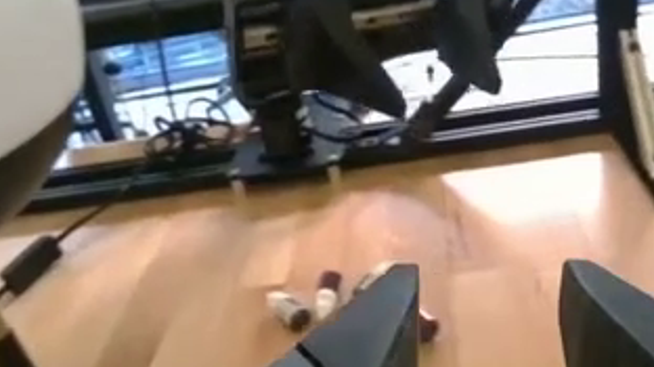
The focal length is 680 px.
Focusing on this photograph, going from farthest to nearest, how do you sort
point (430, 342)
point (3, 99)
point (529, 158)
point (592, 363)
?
point (529, 158) > point (430, 342) > point (3, 99) > point (592, 363)

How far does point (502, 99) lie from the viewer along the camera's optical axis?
0.778 meters

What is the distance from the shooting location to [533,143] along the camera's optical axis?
28.60 inches

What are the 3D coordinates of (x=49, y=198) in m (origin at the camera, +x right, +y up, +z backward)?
(-0.314, -0.016, -0.819)

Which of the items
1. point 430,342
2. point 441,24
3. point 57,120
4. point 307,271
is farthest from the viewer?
point 307,271

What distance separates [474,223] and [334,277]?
14.4 cm

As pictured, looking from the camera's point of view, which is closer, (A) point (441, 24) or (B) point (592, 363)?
(B) point (592, 363)

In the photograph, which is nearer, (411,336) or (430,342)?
(411,336)

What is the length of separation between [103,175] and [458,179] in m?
0.427

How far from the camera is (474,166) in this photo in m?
0.712

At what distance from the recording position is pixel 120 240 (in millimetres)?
732

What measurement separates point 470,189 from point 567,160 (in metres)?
0.109

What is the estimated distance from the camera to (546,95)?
764mm

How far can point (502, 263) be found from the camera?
557 millimetres

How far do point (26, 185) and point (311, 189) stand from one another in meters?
0.455

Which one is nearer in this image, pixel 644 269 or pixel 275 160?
pixel 644 269

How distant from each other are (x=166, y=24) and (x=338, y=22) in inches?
24.27

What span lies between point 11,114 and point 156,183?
1.769 ft

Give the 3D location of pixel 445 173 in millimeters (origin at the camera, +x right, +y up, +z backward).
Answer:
(127, 11, -711)

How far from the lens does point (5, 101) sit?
0.264 m

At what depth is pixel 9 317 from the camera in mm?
650

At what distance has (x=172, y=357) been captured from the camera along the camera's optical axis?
21.58 inches

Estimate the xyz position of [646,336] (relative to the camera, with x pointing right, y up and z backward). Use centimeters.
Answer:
(3.6, -1.7, -7.3)
